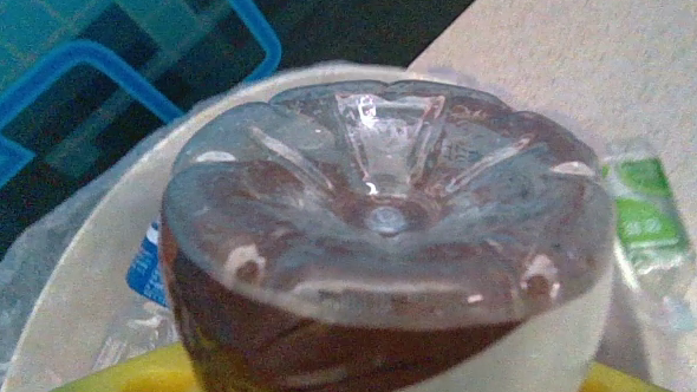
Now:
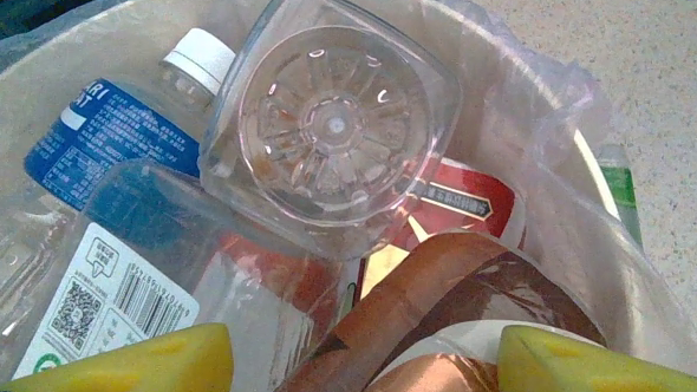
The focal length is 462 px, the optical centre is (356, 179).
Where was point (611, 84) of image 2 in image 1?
[625, 76]
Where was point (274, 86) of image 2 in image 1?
moved
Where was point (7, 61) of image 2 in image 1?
[100, 197]
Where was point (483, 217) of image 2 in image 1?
hidden
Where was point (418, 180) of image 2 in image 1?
moved
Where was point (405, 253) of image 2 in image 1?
hidden
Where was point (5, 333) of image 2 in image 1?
out of view
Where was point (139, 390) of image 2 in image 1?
on the gripper
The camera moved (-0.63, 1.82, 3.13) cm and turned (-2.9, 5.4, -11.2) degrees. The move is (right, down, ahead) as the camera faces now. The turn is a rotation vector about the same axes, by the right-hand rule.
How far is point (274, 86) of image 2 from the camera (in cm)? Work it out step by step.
Match in image 1: it moved, so can't triangulate
Estimated depth ≈ 10.8 cm
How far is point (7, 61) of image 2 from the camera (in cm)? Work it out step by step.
Match in image 1: (100, 197)
Lens distortion: small
Corrected for the turn = (100, 197) rotated by (2.9, -5.4, 11.2) degrees = (43, 117)
Shift in y = 117 − 61 = 56 px
Pixels from centre = 117 − 179 = -62 px
Depth = (focal length × move down − pixels from centre × move ahead) ÷ shift = (462 × 1.82 − (-62) × 3.13) ÷ 56 = (840.84 − (-194.06)) ÷ 56 = 1034.9 ÷ 56 = 18.5 cm
